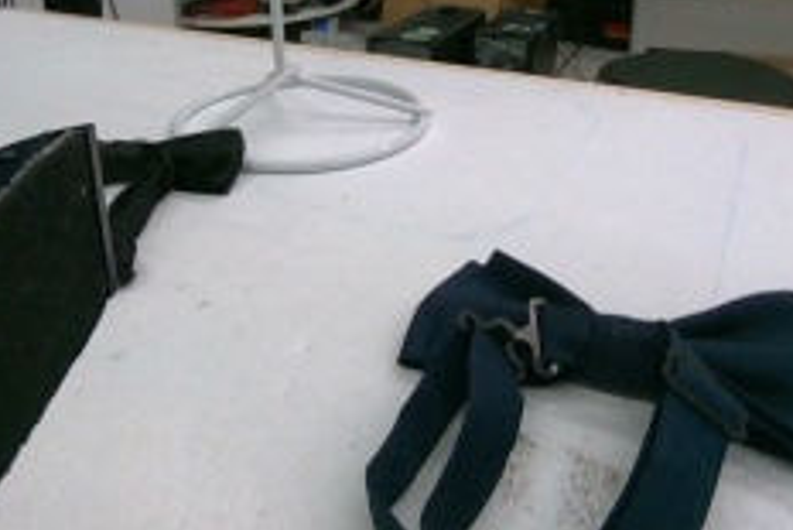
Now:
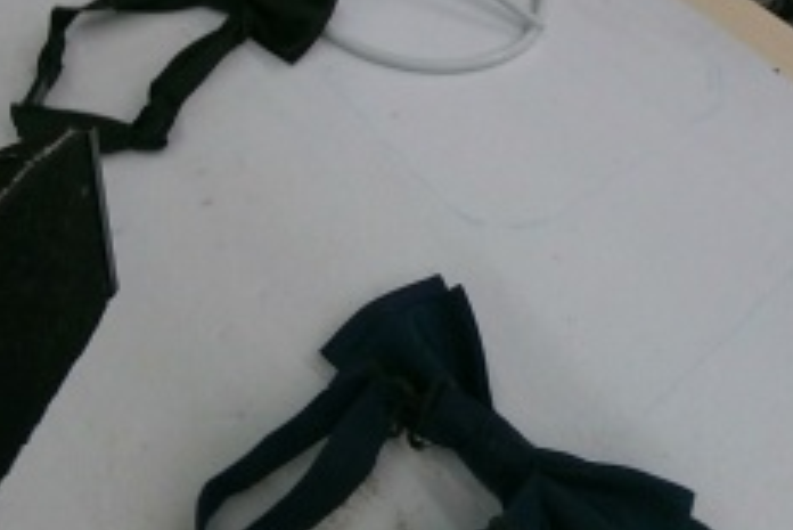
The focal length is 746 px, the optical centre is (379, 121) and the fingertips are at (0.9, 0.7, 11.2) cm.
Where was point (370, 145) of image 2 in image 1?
[337, 220]
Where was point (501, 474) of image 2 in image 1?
[641, 357]
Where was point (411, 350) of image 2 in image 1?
[491, 307]
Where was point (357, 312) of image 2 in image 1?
[414, 316]
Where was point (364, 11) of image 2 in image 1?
[270, 149]
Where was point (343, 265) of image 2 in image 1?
[373, 300]
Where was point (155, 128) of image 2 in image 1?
[121, 257]
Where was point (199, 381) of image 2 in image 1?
[288, 432]
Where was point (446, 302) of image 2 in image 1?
[495, 270]
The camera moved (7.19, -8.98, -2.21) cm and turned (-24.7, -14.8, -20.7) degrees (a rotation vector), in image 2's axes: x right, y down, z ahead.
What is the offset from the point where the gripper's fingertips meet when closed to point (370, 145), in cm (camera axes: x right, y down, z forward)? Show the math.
In image 1: (337, 220)
Lens distortion: small
With the camera's turn undone = (337, 220) rotated by (24.7, 14.8, 20.7) degrees = (559, -91)
Parallax in y = -91 - 145 = -236 px
Pixels from centre = -91 - 121 = -212 px
Depth = (focal length * move down - pixels from centre * move ahead) / parallax = (746 * (-8.98) - (-212) * (-2.21)) / (-236) = (-6699.08 - 468.52) / (-236) = -7167.6 / (-236) = 30.4 cm
Right of the camera = (x - centre x) * depth / focal length = (370 - 379) * 30.4 / 746 = -0.4 cm
Down from the camera = (y - centre y) * depth / focal length = (145 - 121) * 30.4 / 746 = 1.0 cm
From the fingertips = (right, down, depth) - fingertips = (-0.4, 1.0, 30.4) - (0.9, 0.7, 11.2) = (-1.3, 0.3, 19.2) cm
Between the fingers? no
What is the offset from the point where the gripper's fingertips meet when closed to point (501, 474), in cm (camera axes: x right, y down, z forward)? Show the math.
In image 1: (641, 357)
Lens distortion: small
With the camera's turn undone = (641, 357) rotated by (24.7, 14.8, 20.7) degrees = (802, 157)
Parallax in y = 157 - 474 = -317 px
Pixels from centre = 157 - 121 = 36 px
Depth = (focal length * move down - pixels from centre * move ahead) / parallax = (746 * (-8.98) - 36 * (-2.21)) / (-317) = (-6699.08 - (-79.56)) / (-317) = -6619.52 / (-317) = 20.9 cm
Right of the camera = (x - centre x) * depth / focal length = (501 - 379) * 20.9 / 746 = 3.4 cm
Down from the camera = (y - centre y) * depth / focal length = (474 - 121) * 20.9 / 746 = 9.9 cm
From the fingertips = (right, down, depth) - fingertips = (3.4, 9.9, 20.9) - (0.9, 0.7, 11.2) = (2.5, 9.2, 9.7) cm
Between the fingers? no
